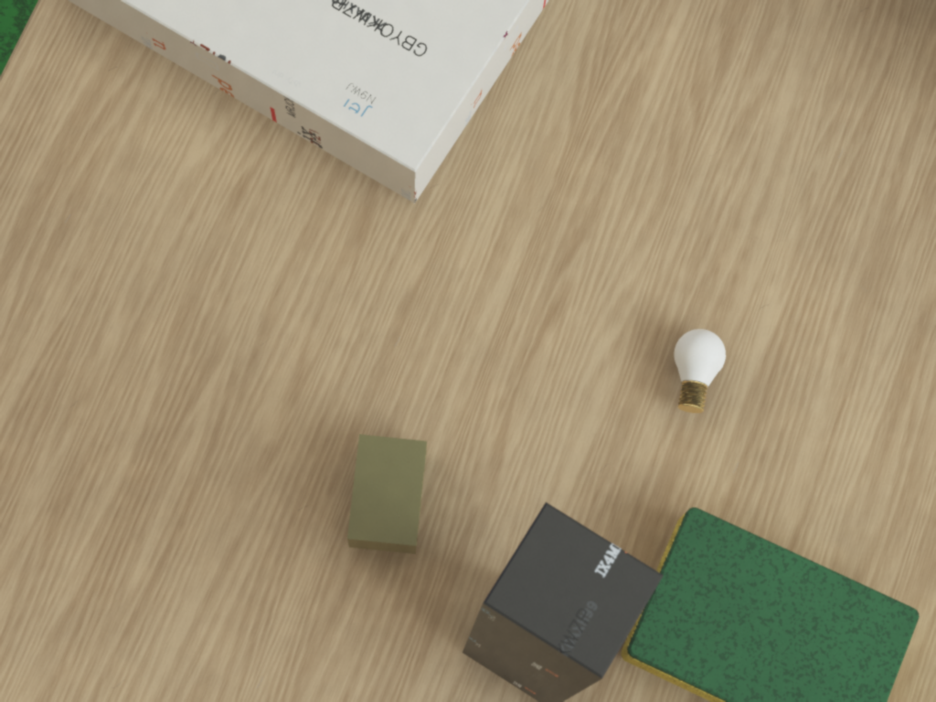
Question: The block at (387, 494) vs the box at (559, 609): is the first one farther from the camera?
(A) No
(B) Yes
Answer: B

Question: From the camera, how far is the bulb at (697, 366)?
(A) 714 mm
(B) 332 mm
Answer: A

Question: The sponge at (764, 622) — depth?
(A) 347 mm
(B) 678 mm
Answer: B

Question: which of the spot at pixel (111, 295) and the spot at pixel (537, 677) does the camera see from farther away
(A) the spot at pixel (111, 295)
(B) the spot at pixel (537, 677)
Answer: A

